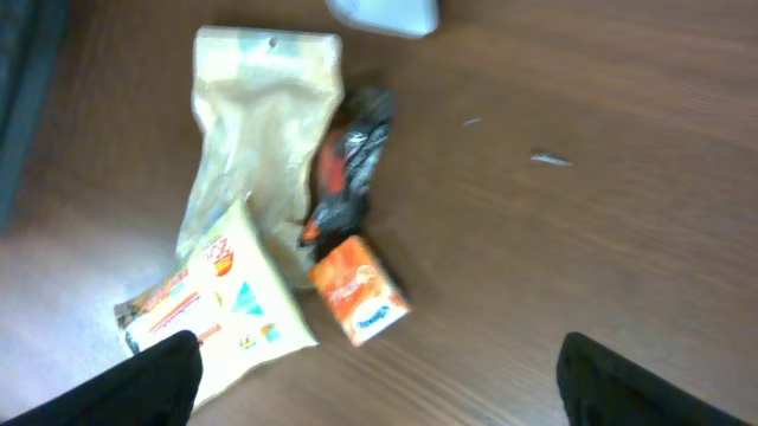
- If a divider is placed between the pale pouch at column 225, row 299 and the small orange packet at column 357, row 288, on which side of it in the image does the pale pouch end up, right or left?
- Left.
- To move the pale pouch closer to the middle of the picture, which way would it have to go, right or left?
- Right.
